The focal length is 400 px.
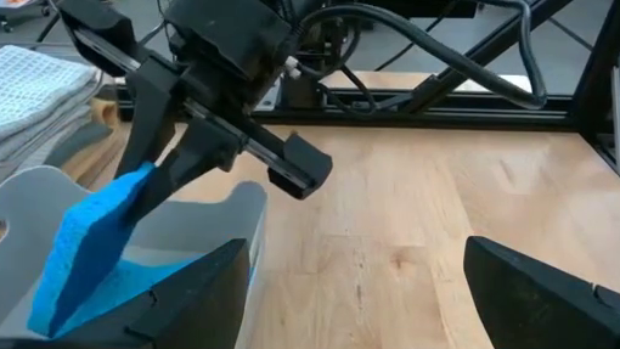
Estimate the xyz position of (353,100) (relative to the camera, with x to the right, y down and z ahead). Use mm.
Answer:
(58, -98, 525)

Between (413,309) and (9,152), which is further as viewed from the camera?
(9,152)

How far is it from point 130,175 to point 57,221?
156 mm

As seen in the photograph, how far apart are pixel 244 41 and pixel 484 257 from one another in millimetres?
154

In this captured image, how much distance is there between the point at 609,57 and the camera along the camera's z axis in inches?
17.47

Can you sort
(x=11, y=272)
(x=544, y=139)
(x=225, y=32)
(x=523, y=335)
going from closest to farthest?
(x=523, y=335)
(x=225, y=32)
(x=11, y=272)
(x=544, y=139)

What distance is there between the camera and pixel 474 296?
10.0 cm

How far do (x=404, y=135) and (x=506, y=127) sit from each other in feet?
0.442

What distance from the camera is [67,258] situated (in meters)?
0.186

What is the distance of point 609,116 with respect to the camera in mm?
473

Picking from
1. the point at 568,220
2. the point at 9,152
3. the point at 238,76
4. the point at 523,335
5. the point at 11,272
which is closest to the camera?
the point at 523,335

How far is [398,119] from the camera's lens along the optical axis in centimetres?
50.3

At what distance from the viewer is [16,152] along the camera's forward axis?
1.104 feet

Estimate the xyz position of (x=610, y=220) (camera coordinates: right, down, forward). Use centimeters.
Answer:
(28.9, 4.4, 36.7)

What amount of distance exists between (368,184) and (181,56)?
24.2 cm

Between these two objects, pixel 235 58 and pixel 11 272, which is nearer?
pixel 235 58

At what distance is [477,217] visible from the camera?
0.372 meters

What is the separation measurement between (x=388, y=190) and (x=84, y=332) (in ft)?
1.195

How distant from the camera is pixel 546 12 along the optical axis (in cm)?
42.2

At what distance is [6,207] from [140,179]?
145mm

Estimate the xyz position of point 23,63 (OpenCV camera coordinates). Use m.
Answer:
(-0.303, -0.117, 0.421)

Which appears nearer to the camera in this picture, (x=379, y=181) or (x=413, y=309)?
(x=413, y=309)

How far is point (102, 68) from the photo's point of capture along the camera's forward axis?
26.6cm
